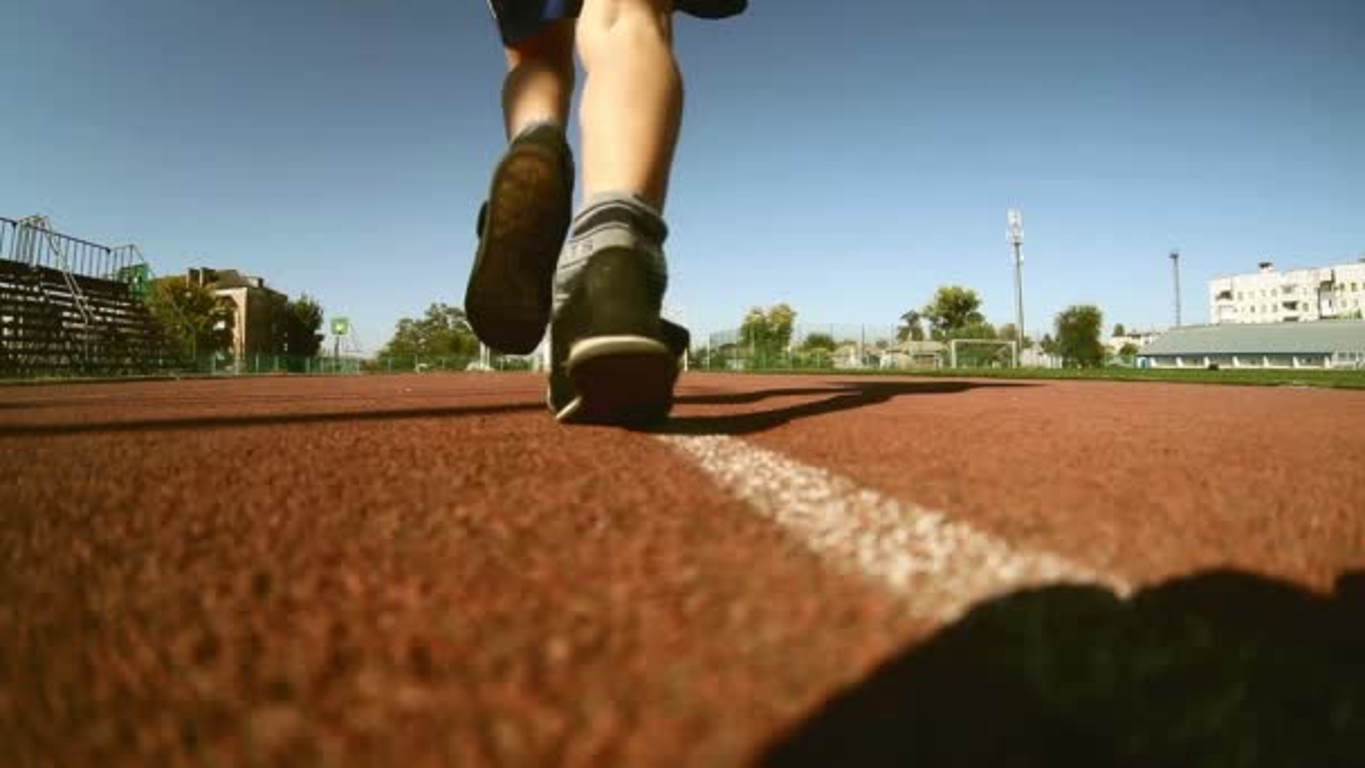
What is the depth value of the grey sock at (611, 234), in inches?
27.2 inches
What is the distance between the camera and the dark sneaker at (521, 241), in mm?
802 millimeters
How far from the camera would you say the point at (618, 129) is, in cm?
72.7 centimeters
